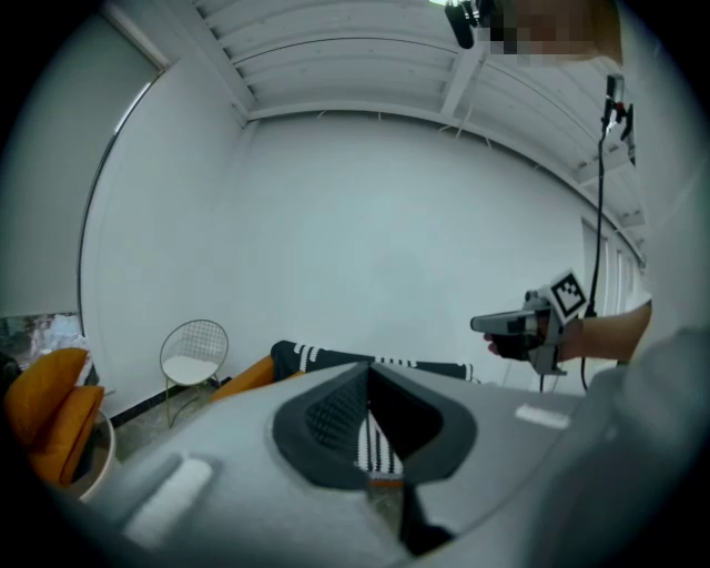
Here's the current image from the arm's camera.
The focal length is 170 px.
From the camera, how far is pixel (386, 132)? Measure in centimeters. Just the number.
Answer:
108.5
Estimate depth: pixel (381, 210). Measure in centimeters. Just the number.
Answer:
110.5
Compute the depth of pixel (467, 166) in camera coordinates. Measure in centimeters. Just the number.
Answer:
105.2
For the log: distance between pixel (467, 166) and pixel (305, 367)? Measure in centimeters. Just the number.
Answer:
199.4
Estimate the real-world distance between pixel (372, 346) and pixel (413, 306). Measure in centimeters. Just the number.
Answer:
39.9
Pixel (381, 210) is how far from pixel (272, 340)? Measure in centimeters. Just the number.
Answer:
125.8
